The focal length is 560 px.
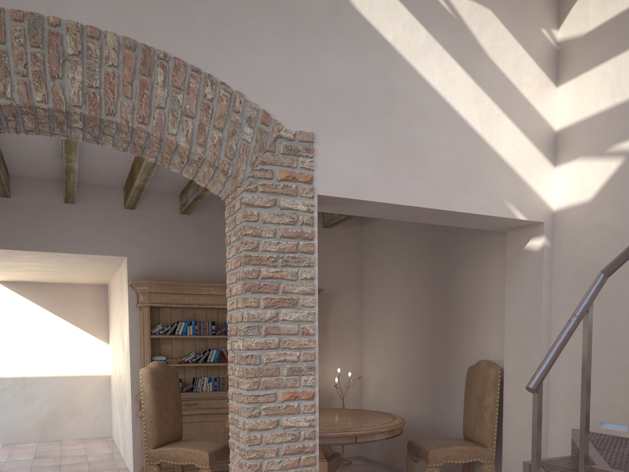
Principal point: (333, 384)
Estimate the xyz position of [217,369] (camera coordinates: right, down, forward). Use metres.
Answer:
(-1.23, -0.17, 5.94)

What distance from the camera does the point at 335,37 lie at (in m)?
3.22

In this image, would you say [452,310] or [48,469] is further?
[48,469]

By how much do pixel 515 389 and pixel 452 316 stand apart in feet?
3.60

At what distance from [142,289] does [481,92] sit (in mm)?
3406

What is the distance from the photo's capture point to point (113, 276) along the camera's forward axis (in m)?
7.11

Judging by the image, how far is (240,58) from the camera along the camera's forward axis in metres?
3.00

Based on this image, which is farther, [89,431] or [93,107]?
[89,431]

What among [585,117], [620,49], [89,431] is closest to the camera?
[620,49]

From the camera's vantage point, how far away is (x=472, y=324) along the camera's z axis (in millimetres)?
4901

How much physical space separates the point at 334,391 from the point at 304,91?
152 inches

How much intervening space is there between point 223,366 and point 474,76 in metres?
3.62

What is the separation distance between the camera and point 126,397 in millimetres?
6037

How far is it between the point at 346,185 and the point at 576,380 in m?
2.08

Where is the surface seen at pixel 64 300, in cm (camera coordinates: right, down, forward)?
(-383, -120, 792)

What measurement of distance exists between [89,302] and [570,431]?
22.4ft

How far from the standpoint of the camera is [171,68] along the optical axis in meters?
2.85

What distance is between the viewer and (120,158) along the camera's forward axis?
15.1ft

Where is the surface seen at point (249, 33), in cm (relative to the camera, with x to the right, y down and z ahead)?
(-45, -190, 301)

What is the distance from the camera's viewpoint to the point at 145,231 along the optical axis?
5.58 metres

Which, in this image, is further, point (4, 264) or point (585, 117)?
point (4, 264)

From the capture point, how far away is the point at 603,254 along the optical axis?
3684mm

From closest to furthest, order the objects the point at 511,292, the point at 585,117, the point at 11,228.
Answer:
the point at 585,117
the point at 511,292
the point at 11,228
